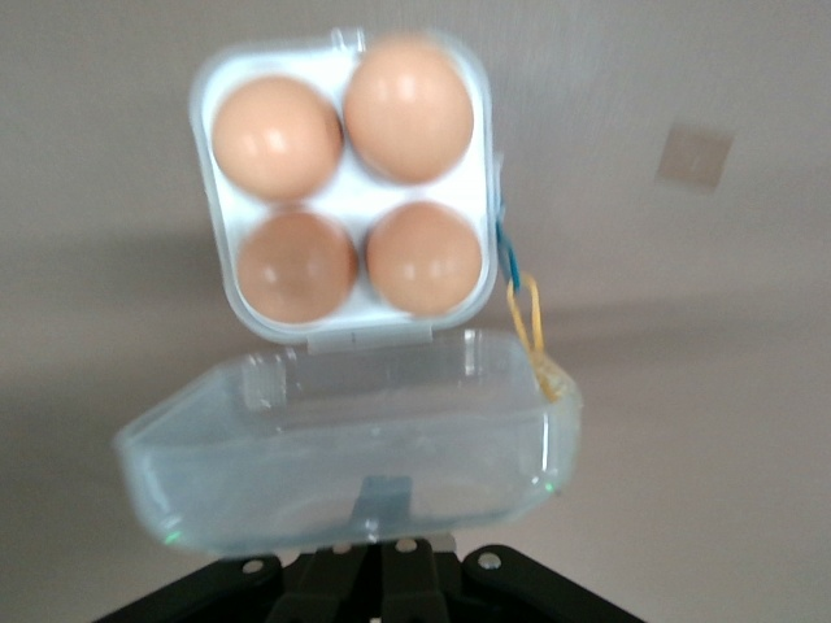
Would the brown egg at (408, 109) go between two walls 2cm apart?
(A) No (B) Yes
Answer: (A) No
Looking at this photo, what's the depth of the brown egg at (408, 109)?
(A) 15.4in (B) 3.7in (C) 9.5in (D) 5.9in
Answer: (D) 5.9in
